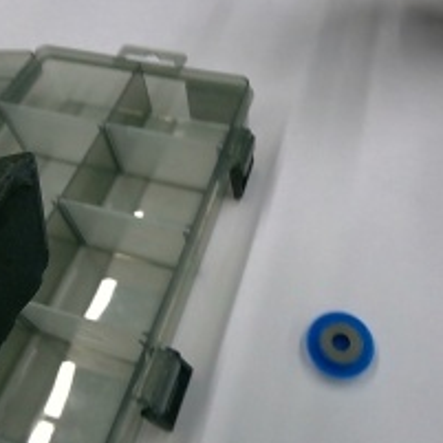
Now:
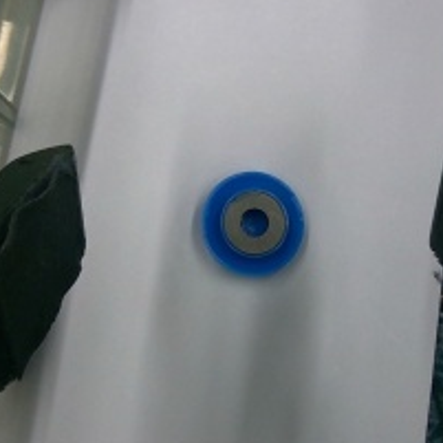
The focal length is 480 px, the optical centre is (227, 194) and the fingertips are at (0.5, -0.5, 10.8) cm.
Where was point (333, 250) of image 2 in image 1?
[397, 371]
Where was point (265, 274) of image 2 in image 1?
[347, 377]
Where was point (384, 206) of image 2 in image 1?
[433, 346]
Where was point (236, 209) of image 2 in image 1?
[329, 332]
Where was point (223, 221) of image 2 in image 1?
[320, 339]
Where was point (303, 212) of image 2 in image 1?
[374, 341]
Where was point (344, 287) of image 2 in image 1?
[406, 399]
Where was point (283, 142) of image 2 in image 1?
[361, 297]
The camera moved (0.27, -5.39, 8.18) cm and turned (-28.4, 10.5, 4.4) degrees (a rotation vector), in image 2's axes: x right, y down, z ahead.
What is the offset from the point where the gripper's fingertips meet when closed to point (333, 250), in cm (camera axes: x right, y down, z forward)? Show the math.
Same point in image 1: (397, 371)
Lens distortion: small
Without the rotation = (397, 371) rotated by (28.4, -10.5, -4.4) degrees = (299, 114)
Parallax in y = 114 - 250 = -136 px
Pixels from centre = 114 - 194 = -80 px
Depth = (focal length × move down - pixels from centre × move ahead) / parallax = (480 × (-5.39) - (-80) × 8.18) / (-136) = (-2587.2 - (-654.4)) / (-136) = -1932.8 / (-136) = 14.2 cm
Right of the camera = (x - centre x) × depth / focal length = (333 - 227) × 14.2 / 480 = 3.1 cm
Down from the camera = (y - centre y) × depth / focal length = (250 - 194) × 14.2 / 480 = 1.7 cm
From the fingertips = (right, down, depth) - fingertips = (3.1, 1.7, 14.2) - (0.5, -0.5, 10.8) = (2.6, 2.2, 3.4) cm
Between the fingers? no
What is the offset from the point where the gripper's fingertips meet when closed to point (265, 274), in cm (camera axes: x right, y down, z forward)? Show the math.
Same point in image 1: (347, 377)
Lens distortion: small
Without the rotation = (347, 377) rotated by (28.4, -10.5, -4.4) degrees = (255, 123)
Parallax in y = 123 - 274 = -151 px
Pixels from centre = 123 - 194 = -71 px
Depth = (focal length × move down - pixels from centre × move ahead) / parallax = (480 × (-5.39) - (-71) × 8.18) / (-151) = (-2587.2 - (-580.78)) / (-151) = -2006.42 / (-151) = 13.3 cm
Right of the camera = (x - centre x) × depth / focal length = (265 - 227) × 13.3 / 480 = 1.1 cm
Down from the camera = (y - centre y) × depth / focal length = (274 - 194) × 13.3 / 480 = 2.2 cm
From the fingertips = (right, down, depth) - fingertips = (1.1, 2.2, 13.3) - (0.5, -0.5, 10.8) = (0.6, 2.7, 2.5) cm
Between the fingers? no
